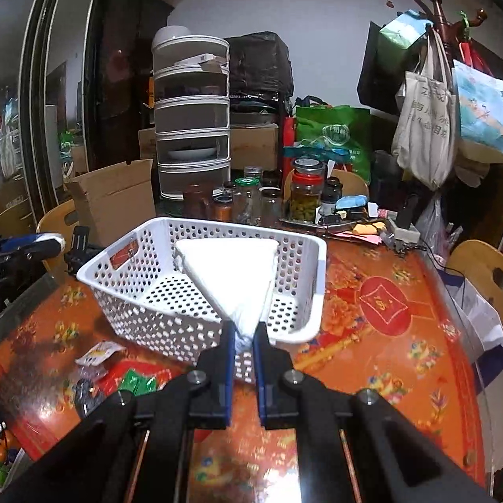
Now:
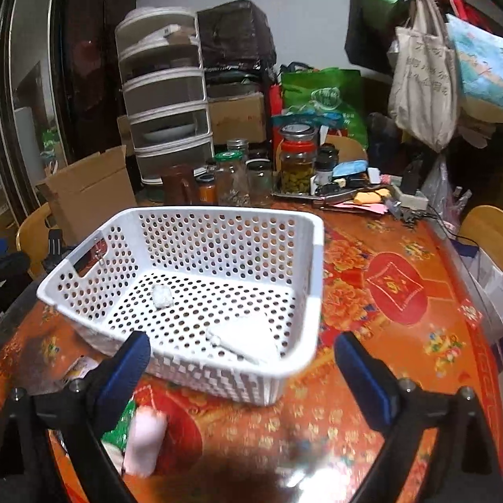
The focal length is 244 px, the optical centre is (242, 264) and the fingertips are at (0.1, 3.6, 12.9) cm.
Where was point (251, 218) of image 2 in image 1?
[267, 236]
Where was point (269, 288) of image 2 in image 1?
[276, 298]
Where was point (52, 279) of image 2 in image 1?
[91, 266]
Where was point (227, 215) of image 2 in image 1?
[248, 232]
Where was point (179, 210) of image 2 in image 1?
[206, 224]
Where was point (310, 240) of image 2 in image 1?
[316, 257]
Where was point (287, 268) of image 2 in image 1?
[293, 281]
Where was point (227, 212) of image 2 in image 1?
[248, 230]
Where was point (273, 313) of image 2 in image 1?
[279, 317]
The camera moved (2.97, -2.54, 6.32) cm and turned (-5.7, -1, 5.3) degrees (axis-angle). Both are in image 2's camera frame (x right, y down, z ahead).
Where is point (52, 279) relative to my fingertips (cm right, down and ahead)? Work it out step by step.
In image 1: (91, 266)
Lens distortion: too large to triangulate
Estimated depth: about 23.4 cm
Right of the camera: about -23.6 cm
Down from the camera: about 1.8 cm
From the fingertips = (right, down, depth) - fingertips = (-23.6, 1.8, 23.4) - (0.1, 3.6, 12.9) = (-23.7, -1.8, 10.5) cm
Between the fingers? no
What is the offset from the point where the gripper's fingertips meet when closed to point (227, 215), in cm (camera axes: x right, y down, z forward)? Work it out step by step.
In image 1: (248, 232)
Lens distortion: small
With the camera's turn undone = (248, 232) rotated by (5.7, 1, -5.3) degrees = (248, 206)
Disparity in x = 248 - 227 = 21 px
Pixels from centre = 248 - 242 = 6 px
Depth = (focal length * move right - pixels from centre * move ahead) / disparity = (244 * 2.97 - 6 * 6.32) / 21 = (724.68 - 37.92) / 21 = 686.76 / 21 = 32.7 cm
Right of the camera = (x - centre x) * depth / focal length = (227 - 242) * 32.7 / 244 = -2.0 cm
Down from the camera = (y - centre y) * depth / focal length = (215 - 264) * 32.7 / 244 = -6.6 cm
From the fingertips = (right, down, depth) - fingertips = (-2.0, -6.6, 32.7) - (0.1, 3.6, 12.9) = (-2.1, -10.2, 19.8) cm
Between the fingers? no
